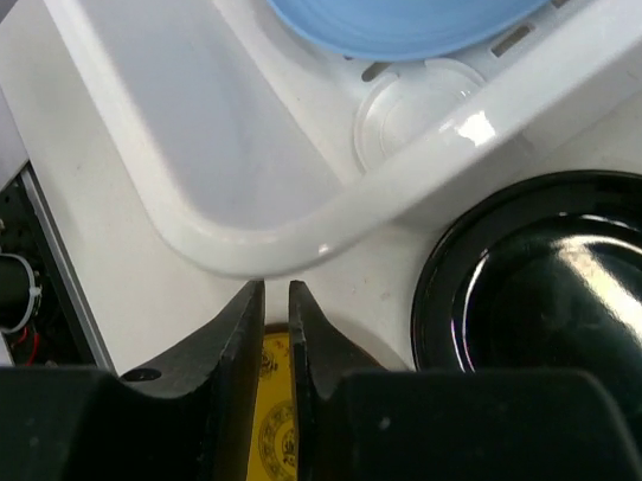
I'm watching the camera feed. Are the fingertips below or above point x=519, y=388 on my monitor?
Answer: Above
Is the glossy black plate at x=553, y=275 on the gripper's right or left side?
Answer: right
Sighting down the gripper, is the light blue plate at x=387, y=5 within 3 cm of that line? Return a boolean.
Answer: False
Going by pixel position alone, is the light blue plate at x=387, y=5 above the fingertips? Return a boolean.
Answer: True
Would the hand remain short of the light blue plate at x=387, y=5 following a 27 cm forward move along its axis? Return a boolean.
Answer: False
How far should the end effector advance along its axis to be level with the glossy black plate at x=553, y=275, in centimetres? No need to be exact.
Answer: 5
